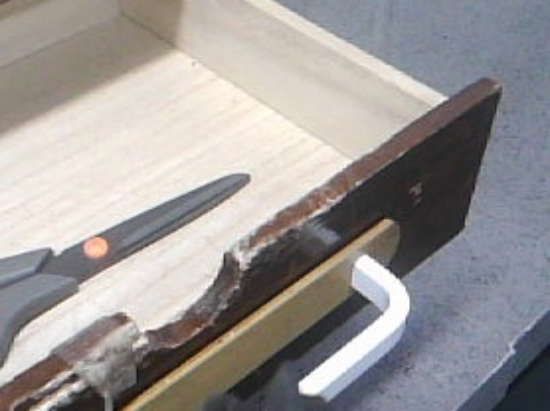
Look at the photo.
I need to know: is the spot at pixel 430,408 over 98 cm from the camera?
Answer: no
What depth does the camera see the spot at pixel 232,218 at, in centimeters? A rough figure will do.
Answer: It's 41 cm away.
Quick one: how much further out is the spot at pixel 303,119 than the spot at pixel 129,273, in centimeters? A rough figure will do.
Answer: By about 6 cm.
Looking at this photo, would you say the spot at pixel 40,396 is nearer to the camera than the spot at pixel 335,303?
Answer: yes
